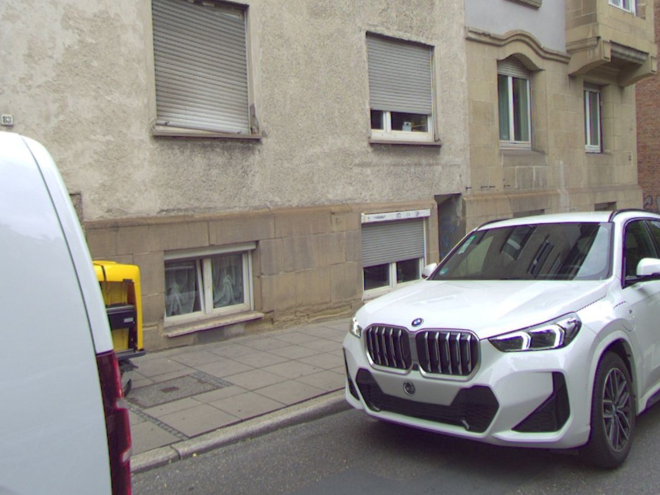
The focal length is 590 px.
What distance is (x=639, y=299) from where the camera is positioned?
14.6 ft

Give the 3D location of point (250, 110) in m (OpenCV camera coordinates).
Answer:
(-1.04, -1.74, 7.70)

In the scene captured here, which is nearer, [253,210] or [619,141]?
[253,210]

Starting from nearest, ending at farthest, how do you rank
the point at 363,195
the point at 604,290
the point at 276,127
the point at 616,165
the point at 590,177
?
the point at 604,290, the point at 276,127, the point at 363,195, the point at 590,177, the point at 616,165

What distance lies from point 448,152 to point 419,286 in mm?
6370

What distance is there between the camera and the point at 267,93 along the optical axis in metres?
7.84

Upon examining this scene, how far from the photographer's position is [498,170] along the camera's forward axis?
12.3 metres

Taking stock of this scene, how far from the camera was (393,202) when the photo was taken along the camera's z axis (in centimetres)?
971

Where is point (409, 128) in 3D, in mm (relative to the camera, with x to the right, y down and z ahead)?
(1350, -1971, 10355)

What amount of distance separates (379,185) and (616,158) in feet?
32.2

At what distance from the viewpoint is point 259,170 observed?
7791 millimetres

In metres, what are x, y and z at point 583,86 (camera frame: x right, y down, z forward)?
(6.04, -3.75, 15.03)

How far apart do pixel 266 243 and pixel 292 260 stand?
1.69ft

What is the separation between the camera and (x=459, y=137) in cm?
1118

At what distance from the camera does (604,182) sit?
16025 mm

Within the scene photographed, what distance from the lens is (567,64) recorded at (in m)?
14.4

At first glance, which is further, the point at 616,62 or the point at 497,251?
the point at 616,62

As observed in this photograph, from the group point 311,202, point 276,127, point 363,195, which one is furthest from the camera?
point 363,195

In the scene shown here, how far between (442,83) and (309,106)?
3415 millimetres

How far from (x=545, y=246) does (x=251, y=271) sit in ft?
11.9

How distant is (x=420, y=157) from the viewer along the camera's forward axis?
406 inches

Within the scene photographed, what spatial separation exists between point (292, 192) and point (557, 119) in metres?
8.40

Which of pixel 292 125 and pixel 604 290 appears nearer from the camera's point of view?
pixel 604 290
